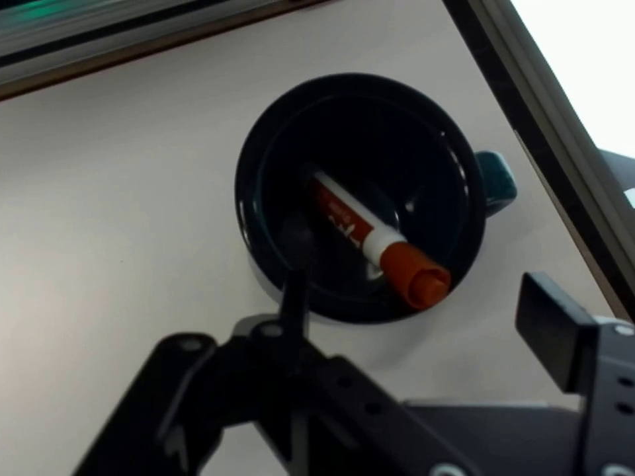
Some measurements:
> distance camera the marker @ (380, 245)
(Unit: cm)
19.4
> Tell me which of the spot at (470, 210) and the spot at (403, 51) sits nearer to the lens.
spot at (470, 210)
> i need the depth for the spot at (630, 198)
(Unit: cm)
106.8
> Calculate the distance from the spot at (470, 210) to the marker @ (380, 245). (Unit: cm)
4.9
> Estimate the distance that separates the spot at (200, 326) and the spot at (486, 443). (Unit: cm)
20.0
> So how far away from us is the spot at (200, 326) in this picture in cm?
26.2
